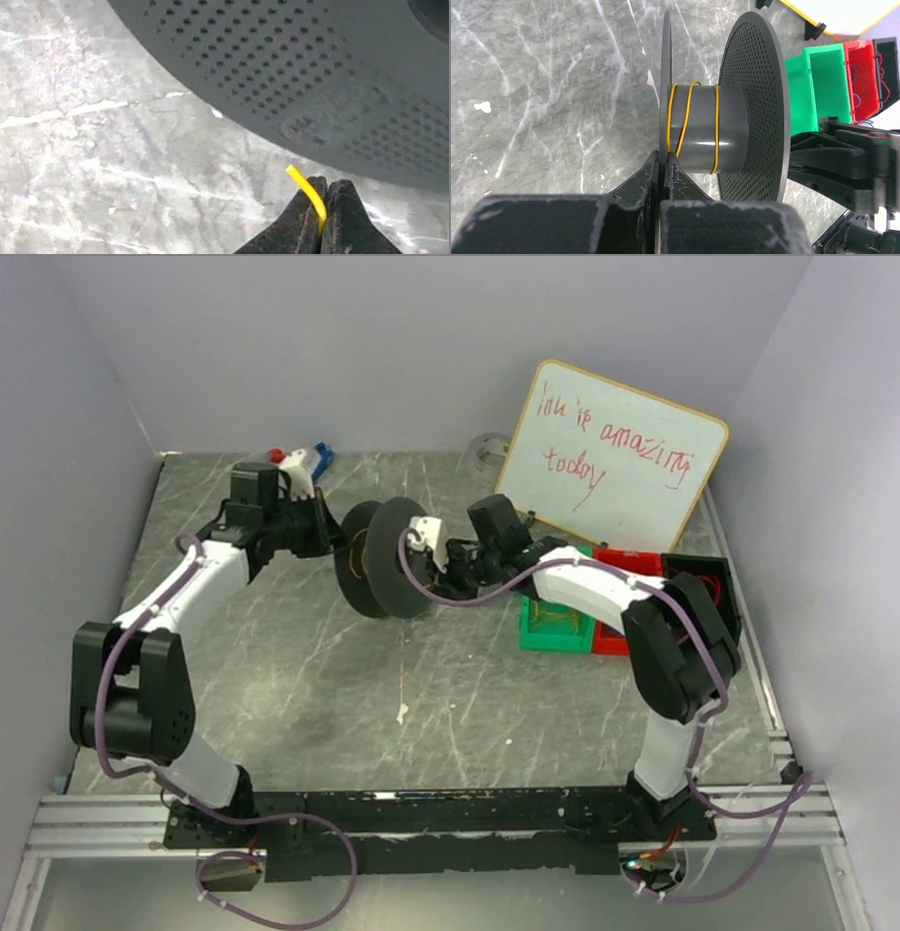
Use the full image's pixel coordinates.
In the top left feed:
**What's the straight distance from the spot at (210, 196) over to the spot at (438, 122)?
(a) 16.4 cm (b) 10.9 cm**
b

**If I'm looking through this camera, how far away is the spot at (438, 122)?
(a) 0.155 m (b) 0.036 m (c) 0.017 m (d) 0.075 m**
a

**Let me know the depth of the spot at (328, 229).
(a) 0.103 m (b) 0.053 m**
a

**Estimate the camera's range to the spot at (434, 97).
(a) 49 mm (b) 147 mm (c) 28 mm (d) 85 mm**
b

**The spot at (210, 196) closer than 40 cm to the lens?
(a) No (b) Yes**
b

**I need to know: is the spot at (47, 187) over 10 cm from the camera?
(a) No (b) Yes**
b

